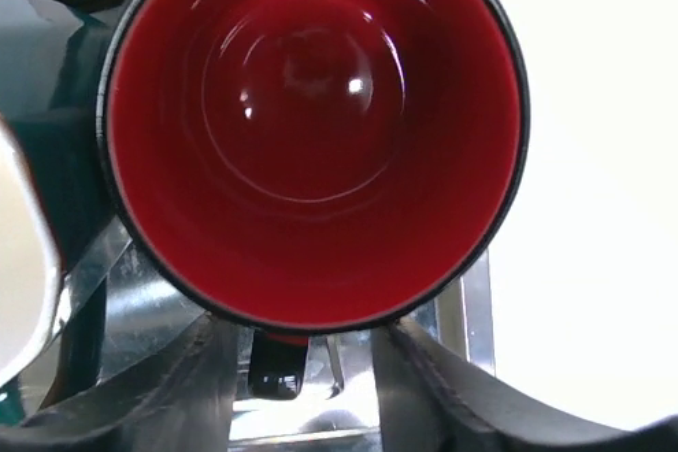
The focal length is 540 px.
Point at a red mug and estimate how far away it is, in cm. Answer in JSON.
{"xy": [312, 100], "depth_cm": 16.0}
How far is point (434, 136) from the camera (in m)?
0.142
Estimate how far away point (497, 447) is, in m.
0.053
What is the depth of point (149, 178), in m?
0.119
